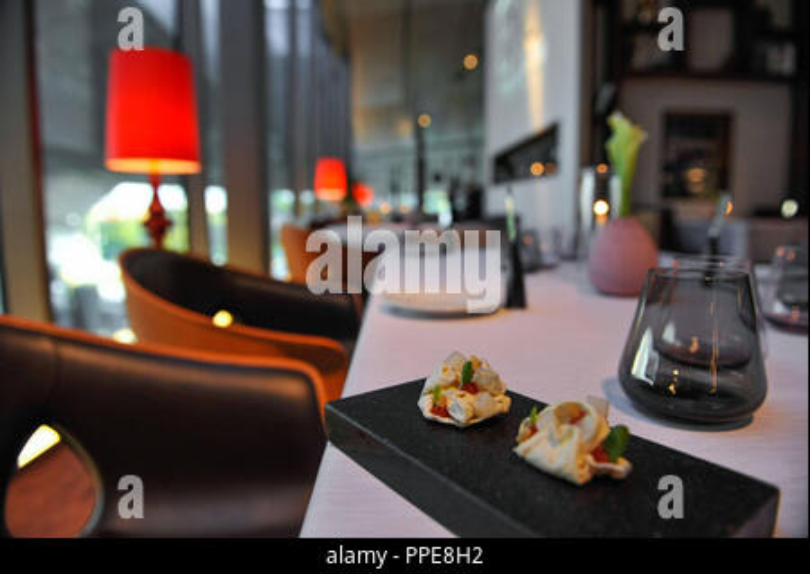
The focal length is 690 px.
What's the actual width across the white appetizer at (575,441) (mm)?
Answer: 67 millimetres
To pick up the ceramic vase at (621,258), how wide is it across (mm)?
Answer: 97 millimetres
